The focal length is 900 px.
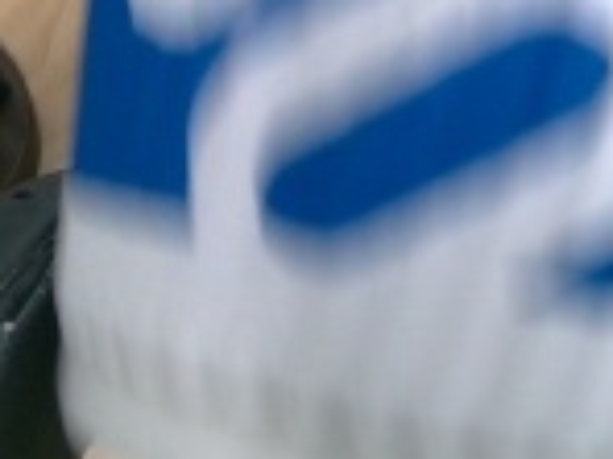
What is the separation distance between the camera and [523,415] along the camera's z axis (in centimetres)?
6.2

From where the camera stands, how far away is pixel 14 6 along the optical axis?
0.276m

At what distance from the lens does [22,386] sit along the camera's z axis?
74mm

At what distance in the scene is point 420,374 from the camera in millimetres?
62

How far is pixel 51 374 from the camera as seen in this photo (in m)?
0.079

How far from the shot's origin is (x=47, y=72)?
10.23 inches

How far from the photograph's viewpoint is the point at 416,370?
62 mm

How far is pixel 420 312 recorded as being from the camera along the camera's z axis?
2.40 inches
